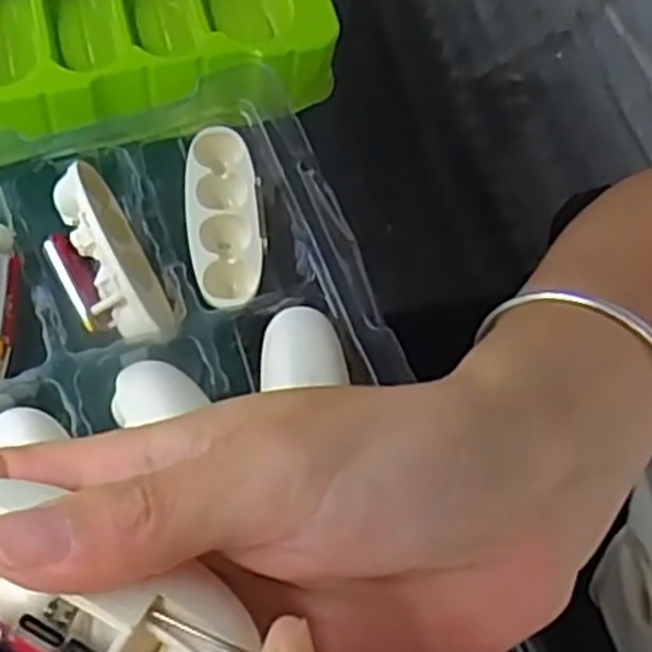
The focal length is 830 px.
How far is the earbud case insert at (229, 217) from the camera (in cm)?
27.9
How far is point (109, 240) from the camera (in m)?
0.260
